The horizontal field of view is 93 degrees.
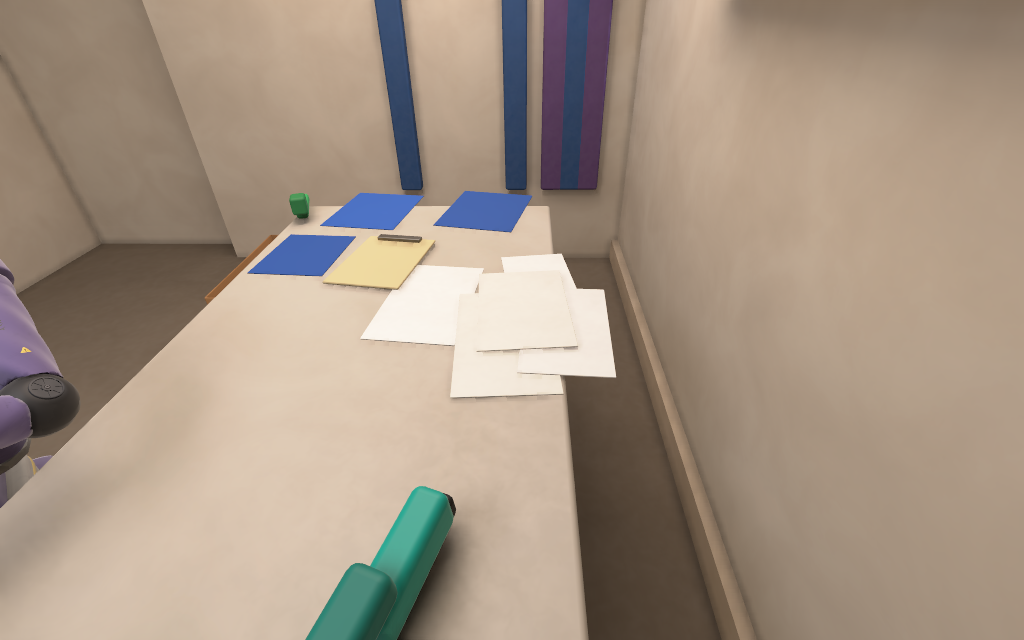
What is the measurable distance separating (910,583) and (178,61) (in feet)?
11.044

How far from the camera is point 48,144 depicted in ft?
9.678

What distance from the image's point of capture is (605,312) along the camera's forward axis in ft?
3.821

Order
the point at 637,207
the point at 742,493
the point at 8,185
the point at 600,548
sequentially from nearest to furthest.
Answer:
the point at 742,493, the point at 600,548, the point at 637,207, the point at 8,185

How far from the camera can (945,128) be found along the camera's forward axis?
63.7cm

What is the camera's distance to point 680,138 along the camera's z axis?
5.751 ft

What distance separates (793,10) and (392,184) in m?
2.224

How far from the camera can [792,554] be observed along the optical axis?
998 millimetres

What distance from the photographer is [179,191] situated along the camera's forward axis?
3.094m

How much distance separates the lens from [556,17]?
90.08 inches

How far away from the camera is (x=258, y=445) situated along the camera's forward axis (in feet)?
2.780

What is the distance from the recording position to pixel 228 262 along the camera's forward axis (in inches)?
120.56

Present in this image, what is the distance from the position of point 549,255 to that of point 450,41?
159.3cm

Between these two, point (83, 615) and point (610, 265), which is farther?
point (610, 265)

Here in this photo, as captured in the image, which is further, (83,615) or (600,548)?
(600,548)

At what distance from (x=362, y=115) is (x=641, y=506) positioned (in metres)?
2.342

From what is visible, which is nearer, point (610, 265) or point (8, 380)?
point (8, 380)

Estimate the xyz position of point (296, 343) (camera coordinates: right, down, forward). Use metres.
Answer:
(-0.485, 0.053, 1.092)

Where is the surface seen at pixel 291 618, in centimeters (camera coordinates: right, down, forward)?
(-27.9, 37.7, 61.2)

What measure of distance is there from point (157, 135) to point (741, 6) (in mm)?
3187

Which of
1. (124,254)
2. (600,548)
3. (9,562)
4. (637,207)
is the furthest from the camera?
(124,254)

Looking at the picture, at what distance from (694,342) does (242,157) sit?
8.620ft

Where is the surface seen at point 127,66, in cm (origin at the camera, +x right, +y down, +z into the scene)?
(-213.5, -140.8, 269.2)
